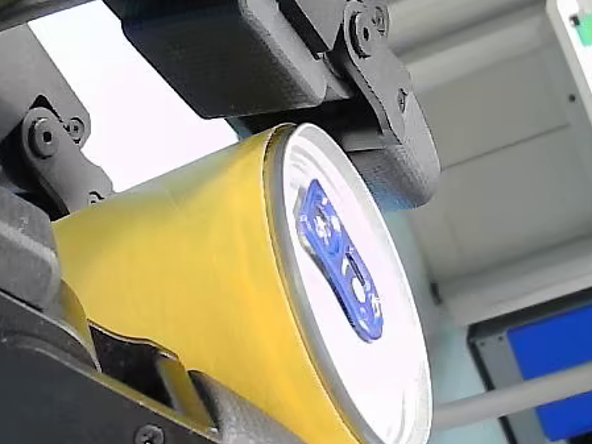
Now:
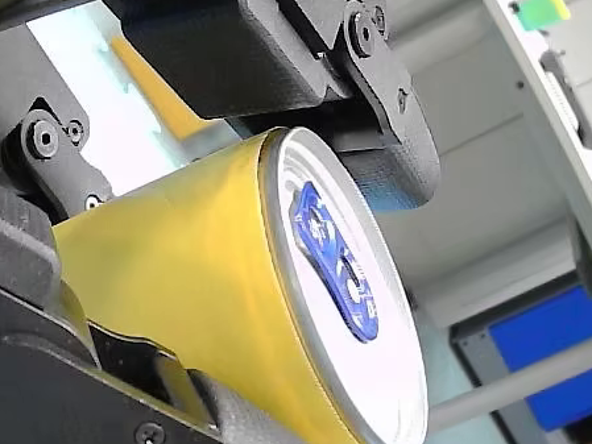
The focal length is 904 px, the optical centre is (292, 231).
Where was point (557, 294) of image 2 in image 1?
[579, 307]
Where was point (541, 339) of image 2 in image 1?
[558, 349]
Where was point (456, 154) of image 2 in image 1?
[498, 156]
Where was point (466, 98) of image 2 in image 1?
[514, 101]
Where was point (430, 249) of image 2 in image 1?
[460, 246]
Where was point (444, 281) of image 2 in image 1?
[471, 279]
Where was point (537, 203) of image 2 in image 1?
[571, 214]
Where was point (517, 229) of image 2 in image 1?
[548, 238]
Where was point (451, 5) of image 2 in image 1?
[510, 9]
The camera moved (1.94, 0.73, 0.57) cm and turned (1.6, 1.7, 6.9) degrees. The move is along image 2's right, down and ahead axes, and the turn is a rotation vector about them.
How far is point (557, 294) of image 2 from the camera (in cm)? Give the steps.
Same point in image 1: (579, 307)
Lens distortion: too large to triangulate
Depth ≈ 253.7 cm
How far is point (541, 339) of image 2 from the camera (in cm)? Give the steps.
Same point in image 1: (558, 349)
Lens distortion: too large to triangulate
Depth ≈ 261.0 cm
